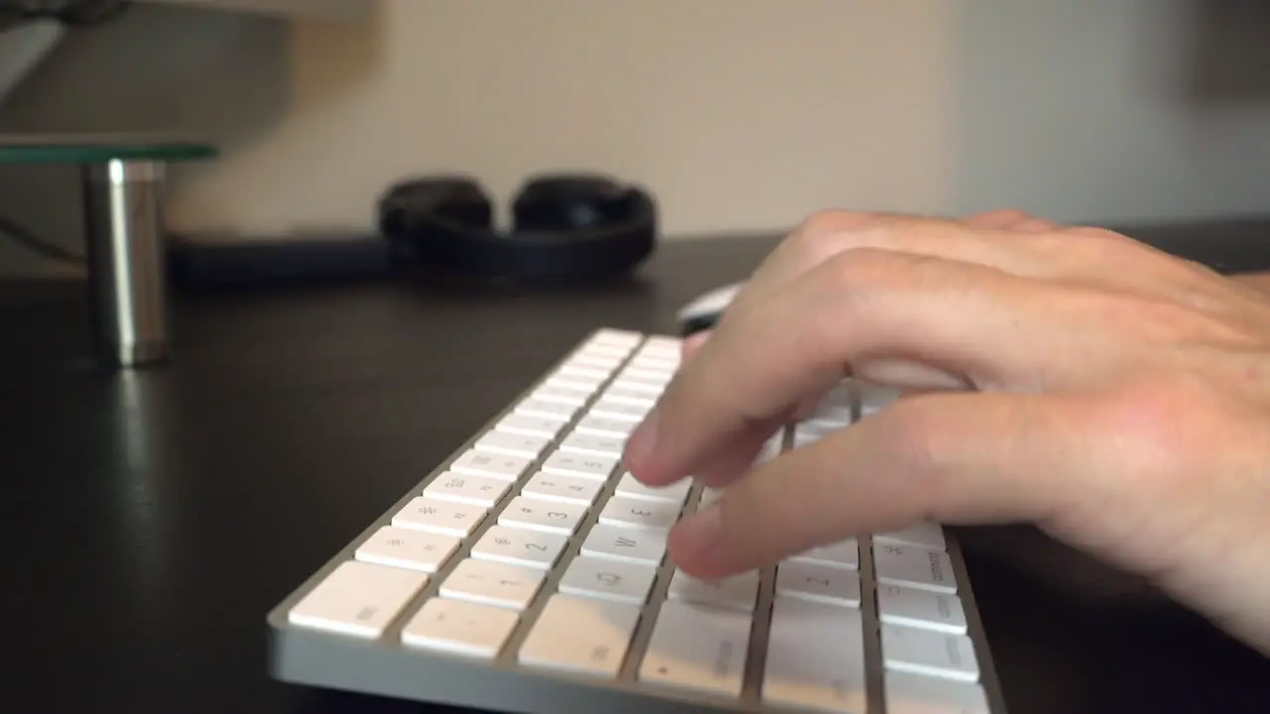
required jaw opening for the metal cylinder stand at [126, 261]	3 cm.
farther object (the headphone ear cup at [570, 203] | the metal cylinder stand at [126, 261])	The headphone ear cup.
the black headphones at [536, 235] range from camera	97 cm.
max dimension of the metal cylinder stand at [126, 261]	9 cm.
the black headphones at [536, 235] span	18 cm.
